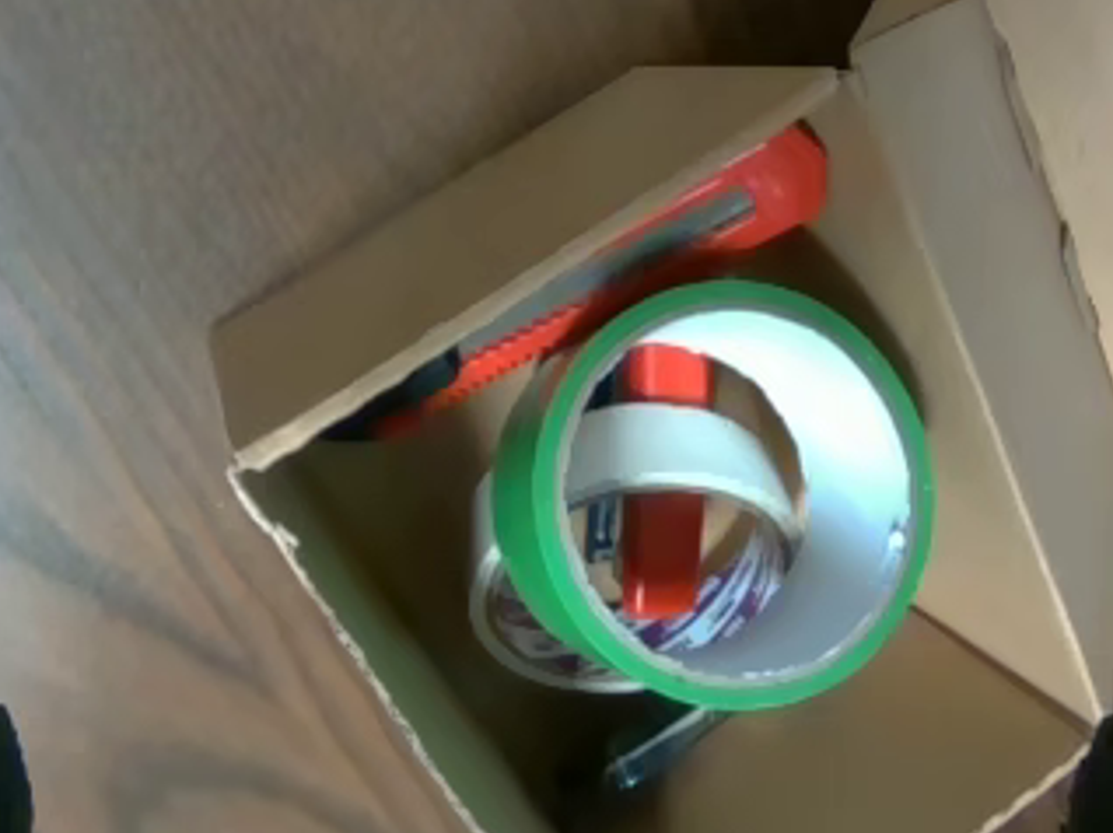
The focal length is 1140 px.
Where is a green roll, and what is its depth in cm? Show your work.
Pixel: (761, 327)
Endpoints: (627, 676), (815, 301)
Size in the image = √((815 - 627)² + (676 - 301)²) = 419 px
Real size ≈ 8.7 cm
Distance from the camera = focal length · real size / size in the image = 1140 · 8.7 / 419 = 23.7 cm
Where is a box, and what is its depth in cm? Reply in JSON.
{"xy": [988, 302], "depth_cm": 27.2}
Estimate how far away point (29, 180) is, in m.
0.265
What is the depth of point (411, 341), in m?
0.200
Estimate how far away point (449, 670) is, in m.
0.333
